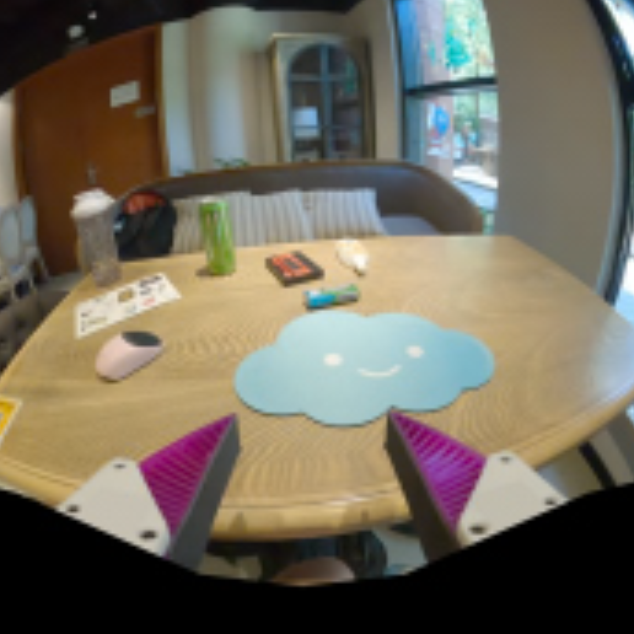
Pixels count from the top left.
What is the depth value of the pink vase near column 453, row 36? There isn't a pink vase in this view.
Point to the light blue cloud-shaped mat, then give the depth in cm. column 366, row 366, 37.4 cm
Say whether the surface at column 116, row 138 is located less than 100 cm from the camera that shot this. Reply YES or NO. NO.
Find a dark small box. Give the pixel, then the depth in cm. column 293, row 267, 59.9 cm
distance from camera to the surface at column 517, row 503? 6.8 cm.
